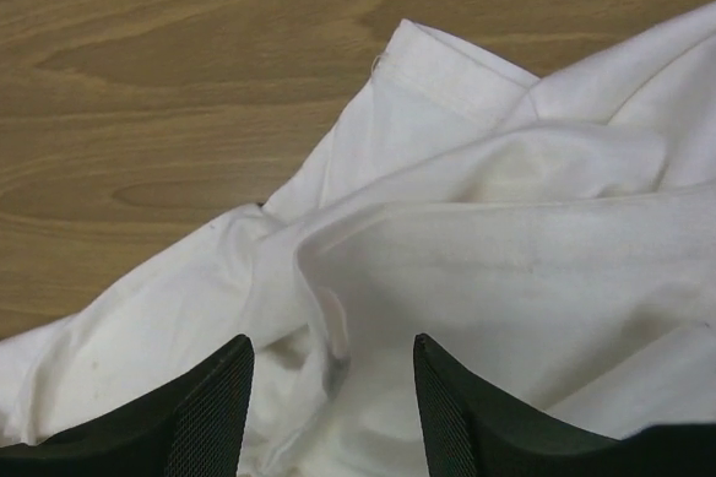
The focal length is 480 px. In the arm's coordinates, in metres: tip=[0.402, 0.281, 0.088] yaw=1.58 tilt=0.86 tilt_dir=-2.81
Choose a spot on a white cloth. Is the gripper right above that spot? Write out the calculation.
White cloth: at (541, 225)
Going straight down, the gripper lands at: (369, 328)
Error right in the image ≈ 0.060 m
Error up in the image ≈ 0.036 m
Image right, in the arm's axes = (cos(yaw), sin(yaw)) = (cos(1.58), sin(1.58)) = (-0.009, 1.000)
Image up, in the arm's axes = (-sin(yaw), cos(yaw)) = (-1.000, -0.009)
Move = error right · image right + error up · image up = 0.060 · (-0.009, 1.000) + 0.036 · (-1.000, -0.009) = (-0.037, 0.060) m
Goal = tip + move = (0.402, 0.281) + (-0.037, 0.060) = (0.365, 0.341) m
Length of the move = √((-0.037)² + 0.060²) = 0.070 m
Lined up (within 0.02 m)? 0.070 ≥ 0.02, so no
